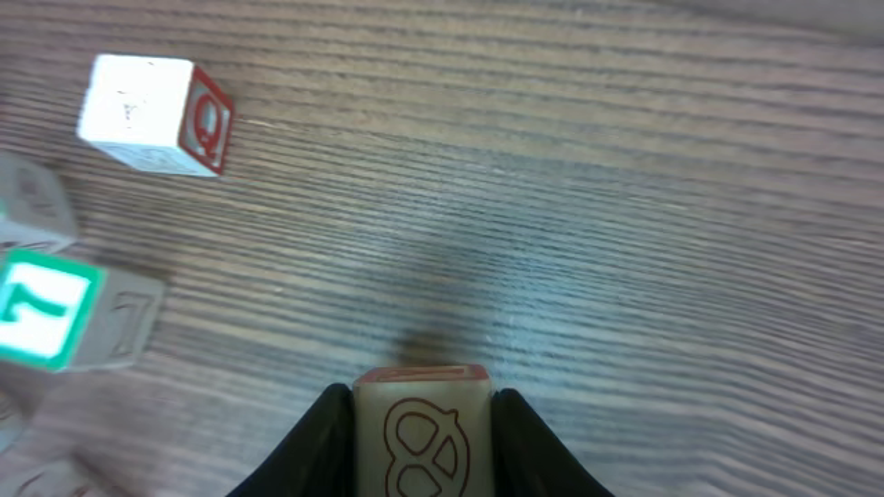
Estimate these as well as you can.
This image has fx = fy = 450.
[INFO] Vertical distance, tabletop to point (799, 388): 0.0in
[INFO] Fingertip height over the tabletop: 2.1in
